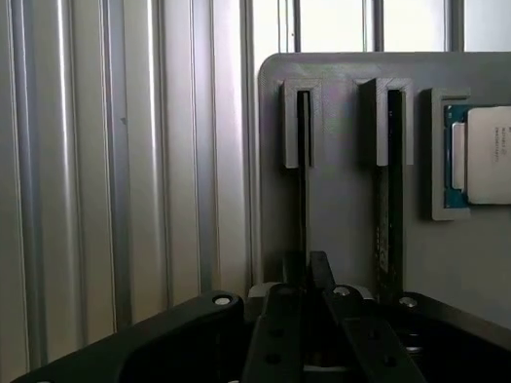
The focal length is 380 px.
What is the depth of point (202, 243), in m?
0.179
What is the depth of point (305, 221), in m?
0.166
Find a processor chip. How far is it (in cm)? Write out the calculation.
Position in the image: (509, 153)
Edges: (508, 106), (508, 204)
Size in pixels = 204 - 106 = 98 px
Physical size ≈ 4.2 cm
Depth = focal length * physical size / size in pixels = 380 * 4.2 / 98 = 16.3 cm
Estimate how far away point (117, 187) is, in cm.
17.7
